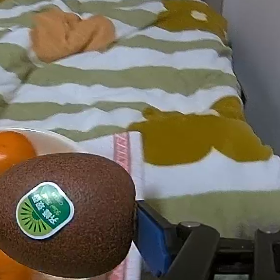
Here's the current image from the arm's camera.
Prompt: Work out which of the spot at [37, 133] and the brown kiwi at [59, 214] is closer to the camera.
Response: Looks like the brown kiwi at [59, 214].

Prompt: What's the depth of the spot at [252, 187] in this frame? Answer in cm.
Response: Maybe 48.6 centimeters.

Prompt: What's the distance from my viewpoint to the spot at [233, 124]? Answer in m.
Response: Maybe 0.557 meters.

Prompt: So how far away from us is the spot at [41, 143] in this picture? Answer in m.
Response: Roughly 0.351 meters.

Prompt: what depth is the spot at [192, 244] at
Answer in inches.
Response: Looks like 3.6 inches.

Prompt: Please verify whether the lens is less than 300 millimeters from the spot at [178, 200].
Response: No

